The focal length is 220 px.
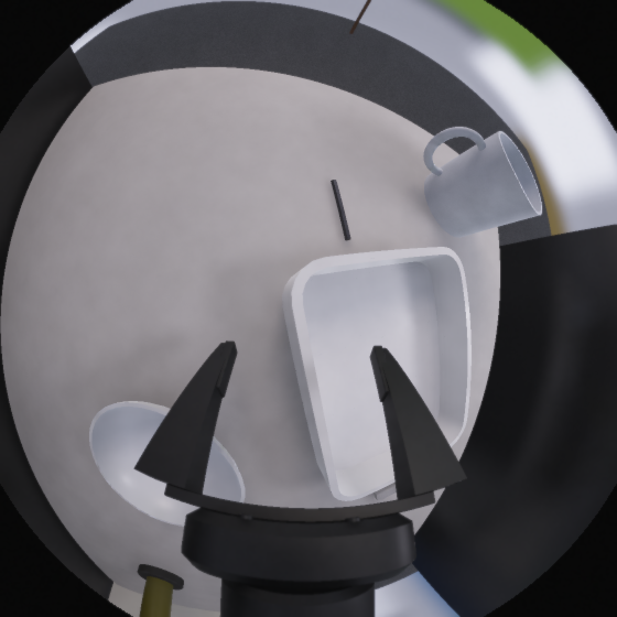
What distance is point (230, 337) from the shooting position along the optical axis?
0.16m

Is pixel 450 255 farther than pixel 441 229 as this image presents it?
No

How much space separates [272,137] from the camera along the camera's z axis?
0.16 meters

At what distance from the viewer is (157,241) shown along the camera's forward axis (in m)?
0.14

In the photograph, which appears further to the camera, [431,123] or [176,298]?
[431,123]

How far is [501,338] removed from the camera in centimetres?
44.2

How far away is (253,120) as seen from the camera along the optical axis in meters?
0.16

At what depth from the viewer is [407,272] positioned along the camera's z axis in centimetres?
19.4

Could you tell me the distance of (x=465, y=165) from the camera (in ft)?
0.47

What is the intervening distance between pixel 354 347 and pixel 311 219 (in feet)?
0.37

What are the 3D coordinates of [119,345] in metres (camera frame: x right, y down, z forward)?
(-0.157, 0.031, 0.134)

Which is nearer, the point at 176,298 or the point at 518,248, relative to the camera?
the point at 176,298

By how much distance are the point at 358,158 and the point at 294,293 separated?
167 mm

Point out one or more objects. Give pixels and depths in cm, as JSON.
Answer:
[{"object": "mug", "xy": [479, 184], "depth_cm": 13.5}, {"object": "plug", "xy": [385, 491], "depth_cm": 18.5}, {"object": "tray", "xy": [345, 338], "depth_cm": 17.8}, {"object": "bowl", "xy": [126, 447], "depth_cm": 12.2}]

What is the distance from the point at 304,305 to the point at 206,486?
0.632 ft

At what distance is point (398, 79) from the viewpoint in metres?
1.20

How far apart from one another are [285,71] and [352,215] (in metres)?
1.84

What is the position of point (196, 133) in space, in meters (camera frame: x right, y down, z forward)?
(-0.107, -0.167, 0.145)
